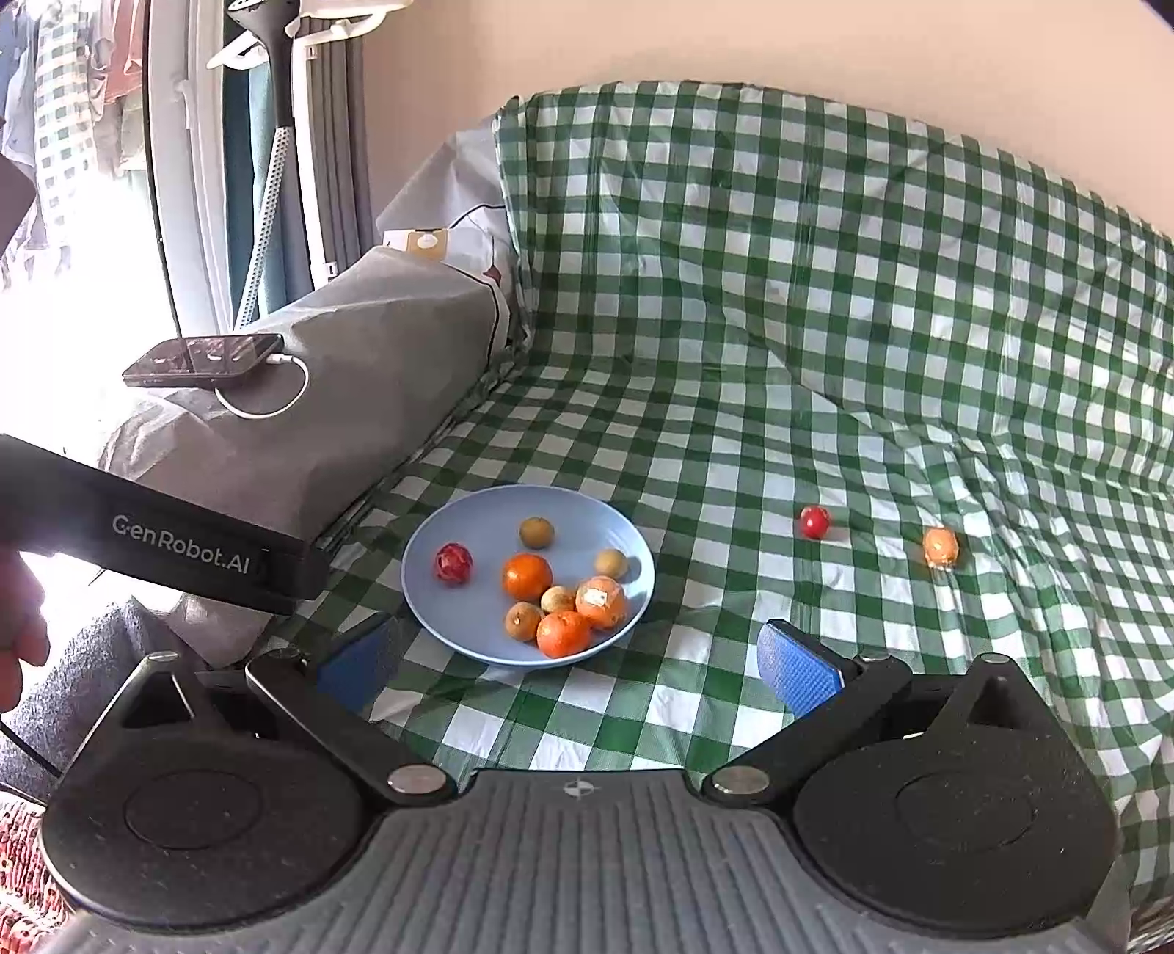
[request] Toward which side of the frame must the phone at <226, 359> be moved to get to the plate at <462, 617>? Pick left or right.
(A) right
(B) left
[reply] (A) right
[request] Hey, how would you shift the large orange at <527, 577> so it ends up where the plate at <462, 617> is? Use the camera's left/right, up/down and forward/back.
(A) left by 49 millimetres, then up by 30 millimetres, then back by 9 millimetres
(B) left by 49 millimetres, then down by 30 millimetres, then back by 9 millimetres
(C) right by 49 millimetres, then down by 30 millimetres, then back by 9 millimetres
(D) right by 49 millimetres, then up by 30 millimetres, then back by 9 millimetres
[reply] (B) left by 49 millimetres, then down by 30 millimetres, then back by 9 millimetres
[request] With the phone as the goal, is the required motion of the red fruit at <454, 561> to the left or to the right in the image?
(A) right
(B) left
[reply] (B) left
[request] In this photo, which way must the red fruit at <454, 561> travel vertically to reach the phone: up or down?
(A) down
(B) up
[reply] (B) up
[request] Is the plate at <462, 617> too wide to go between the gripper's fingers at their full opening of 90 millimetres?
(A) Yes
(B) No
[reply] (A) Yes
